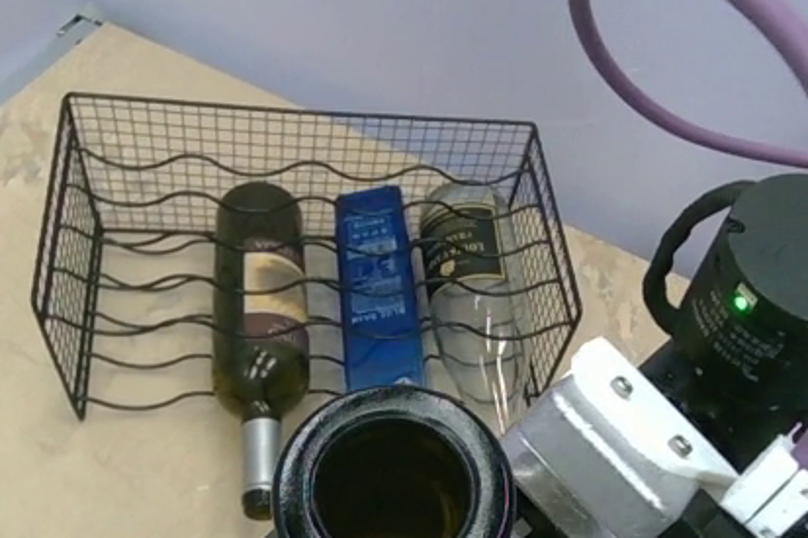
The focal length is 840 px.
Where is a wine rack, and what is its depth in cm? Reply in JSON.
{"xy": [151, 159], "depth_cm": 80.2}
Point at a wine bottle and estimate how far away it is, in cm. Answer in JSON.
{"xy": [468, 231], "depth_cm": 70.2}
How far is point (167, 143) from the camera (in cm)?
81.6
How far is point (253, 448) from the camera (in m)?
0.591
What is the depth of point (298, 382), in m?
0.632
